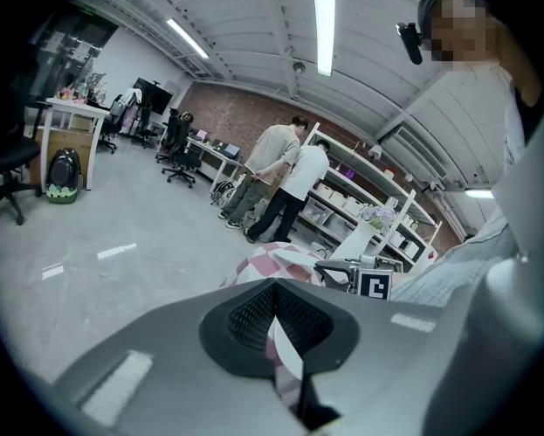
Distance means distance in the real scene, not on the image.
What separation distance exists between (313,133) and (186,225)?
7.021 feet

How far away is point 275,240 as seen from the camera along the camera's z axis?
1.76 metres

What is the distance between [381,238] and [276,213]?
1755 millimetres

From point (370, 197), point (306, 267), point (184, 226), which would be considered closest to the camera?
point (306, 267)

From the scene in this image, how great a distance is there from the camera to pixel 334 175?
1848mm

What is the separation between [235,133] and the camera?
8.847 feet

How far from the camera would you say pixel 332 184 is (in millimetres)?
2283

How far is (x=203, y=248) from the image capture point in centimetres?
110.1

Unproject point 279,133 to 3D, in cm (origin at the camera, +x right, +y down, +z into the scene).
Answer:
(8.6, -95.2, 132.5)

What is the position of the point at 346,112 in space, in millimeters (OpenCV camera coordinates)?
(1512, -2168, 2037)

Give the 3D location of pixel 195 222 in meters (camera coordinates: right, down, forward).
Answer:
(-0.858, 0.050, 1.355)

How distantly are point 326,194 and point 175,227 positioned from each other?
1990mm

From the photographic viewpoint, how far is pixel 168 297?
0.58 meters

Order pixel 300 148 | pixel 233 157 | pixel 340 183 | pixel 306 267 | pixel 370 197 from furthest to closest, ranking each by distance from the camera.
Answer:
pixel 233 157, pixel 340 183, pixel 370 197, pixel 300 148, pixel 306 267

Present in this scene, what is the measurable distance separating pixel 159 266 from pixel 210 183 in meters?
2.51

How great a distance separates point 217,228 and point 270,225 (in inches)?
25.29

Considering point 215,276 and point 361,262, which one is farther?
point 215,276

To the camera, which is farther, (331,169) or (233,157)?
(233,157)

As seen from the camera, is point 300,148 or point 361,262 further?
point 300,148

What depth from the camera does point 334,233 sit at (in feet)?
6.10

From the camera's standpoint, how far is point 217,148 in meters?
2.59

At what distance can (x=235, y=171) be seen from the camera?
2.67m

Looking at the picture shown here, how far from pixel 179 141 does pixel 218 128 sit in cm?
152.5
